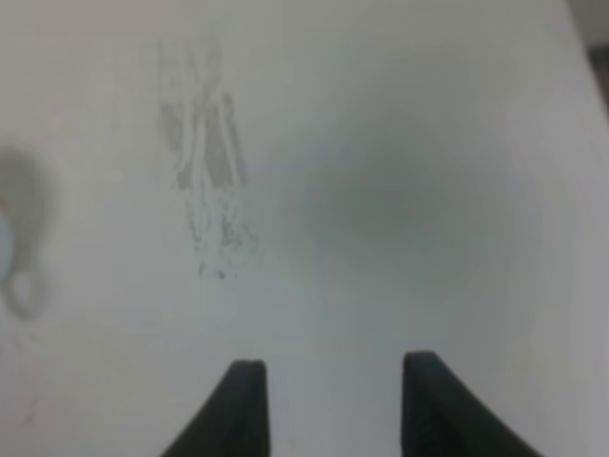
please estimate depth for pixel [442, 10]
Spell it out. seventeen inches
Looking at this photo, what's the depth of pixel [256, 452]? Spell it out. four inches
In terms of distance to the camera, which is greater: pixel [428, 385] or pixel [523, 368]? pixel [523, 368]
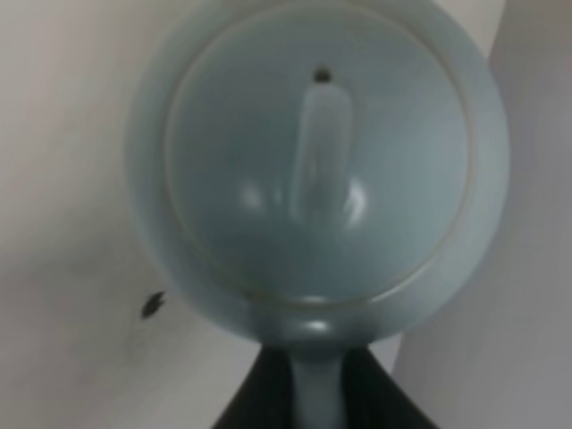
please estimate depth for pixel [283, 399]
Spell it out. four inches
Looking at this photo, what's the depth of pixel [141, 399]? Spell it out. ten inches
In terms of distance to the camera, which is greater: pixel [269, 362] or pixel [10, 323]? pixel [10, 323]
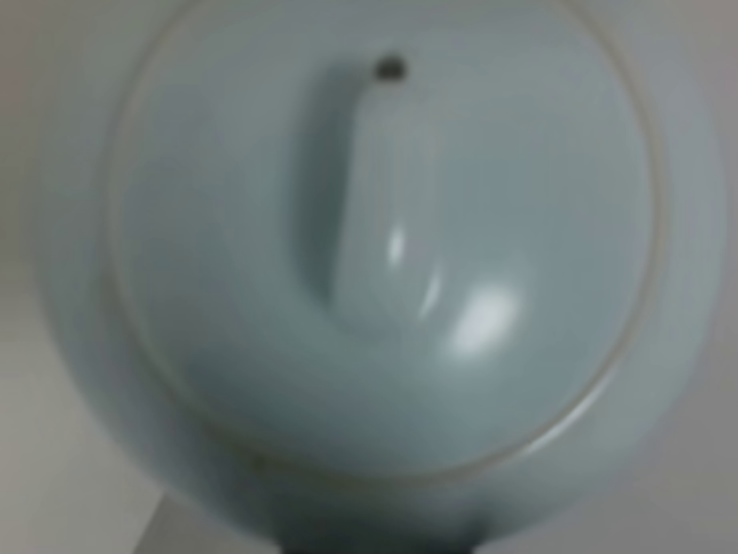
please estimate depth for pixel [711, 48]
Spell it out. twelve inches
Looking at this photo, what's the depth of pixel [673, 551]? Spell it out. fourteen inches
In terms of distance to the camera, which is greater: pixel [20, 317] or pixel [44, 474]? pixel [44, 474]
